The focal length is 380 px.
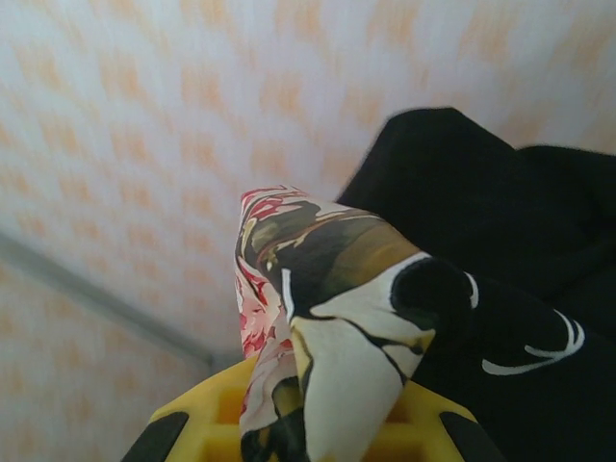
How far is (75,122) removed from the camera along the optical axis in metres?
0.480

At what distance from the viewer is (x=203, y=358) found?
2.919ft

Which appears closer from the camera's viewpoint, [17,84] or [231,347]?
[17,84]

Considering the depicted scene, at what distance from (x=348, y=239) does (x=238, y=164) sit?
452 millimetres

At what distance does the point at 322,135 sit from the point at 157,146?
0.221m

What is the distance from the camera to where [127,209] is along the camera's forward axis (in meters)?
0.587

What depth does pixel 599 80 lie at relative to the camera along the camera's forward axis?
1.267 ft

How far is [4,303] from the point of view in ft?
2.050

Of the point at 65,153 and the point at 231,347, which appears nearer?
the point at 65,153

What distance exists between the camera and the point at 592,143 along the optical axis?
0.437m

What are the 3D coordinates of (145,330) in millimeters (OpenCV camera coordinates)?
(-359, 222, 809)

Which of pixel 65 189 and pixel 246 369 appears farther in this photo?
pixel 65 189

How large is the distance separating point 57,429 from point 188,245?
14.81 inches

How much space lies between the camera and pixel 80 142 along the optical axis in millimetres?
503

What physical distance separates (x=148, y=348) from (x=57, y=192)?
15.69 inches

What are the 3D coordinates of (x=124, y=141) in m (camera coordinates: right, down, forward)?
(-0.249, -0.114, 0.496)

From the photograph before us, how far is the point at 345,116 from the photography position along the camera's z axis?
0.443 metres

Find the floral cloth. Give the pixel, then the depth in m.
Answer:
[327,308], 0.063 m
